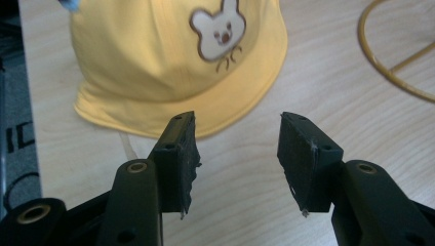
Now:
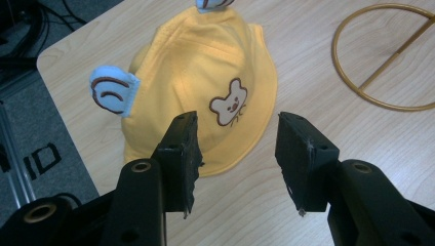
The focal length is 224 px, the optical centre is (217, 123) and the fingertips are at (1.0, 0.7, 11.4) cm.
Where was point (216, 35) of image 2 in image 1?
out of view
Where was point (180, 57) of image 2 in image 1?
out of view
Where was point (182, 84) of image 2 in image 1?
out of view
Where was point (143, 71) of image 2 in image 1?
out of view
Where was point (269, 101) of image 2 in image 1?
[273, 67]
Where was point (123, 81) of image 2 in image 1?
out of view
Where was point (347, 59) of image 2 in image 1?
[376, 39]
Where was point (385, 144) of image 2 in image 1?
[418, 140]
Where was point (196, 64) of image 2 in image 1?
out of view
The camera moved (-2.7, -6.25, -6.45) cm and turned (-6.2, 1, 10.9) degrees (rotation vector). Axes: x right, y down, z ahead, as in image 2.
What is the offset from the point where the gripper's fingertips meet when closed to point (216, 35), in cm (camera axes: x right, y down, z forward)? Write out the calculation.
Match in image 1: out of view, so can't triangulate
Depth by eye ≈ 19.4 cm
Right of the camera = (x − centre x) × depth / focal length = (216 − 217) × 19.4 / 224 = -0.1 cm
Down from the camera = (y − centre y) × depth / focal length = (35 − 123) × 19.4 / 224 = -7.6 cm
Offset = (right, down, depth) − fingertips = (-0.1, -7.6, 19.4) − (1.0, 0.7, 11.4) = (-1.1, -8.3, 8.0) cm
Between the fingers? no
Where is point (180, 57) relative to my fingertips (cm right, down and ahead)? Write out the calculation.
Match in image 1: out of view, so can't triangulate
Depth by eye ≈ 19.4 cm
Right of the camera = (x − centre x) × depth / focal length = (180 − 217) × 19.4 / 224 = -3.2 cm
Down from the camera = (y − centre y) × depth / focal length = (57 − 123) × 19.4 / 224 = -5.7 cm
Offset = (right, down, depth) − fingertips = (-3.2, -5.7, 19.4) − (1.0, 0.7, 11.4) = (-4.2, -6.4, 8.0) cm
Between the fingers? no
